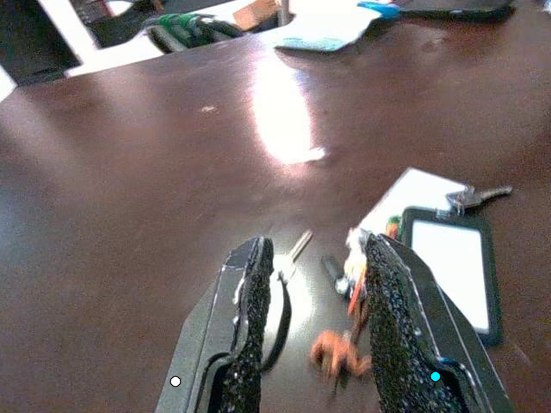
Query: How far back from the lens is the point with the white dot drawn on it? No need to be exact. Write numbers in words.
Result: six centimetres
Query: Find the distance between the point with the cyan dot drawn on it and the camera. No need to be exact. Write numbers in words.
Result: six centimetres
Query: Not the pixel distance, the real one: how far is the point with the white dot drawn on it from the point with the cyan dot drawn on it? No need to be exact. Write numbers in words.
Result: five centimetres
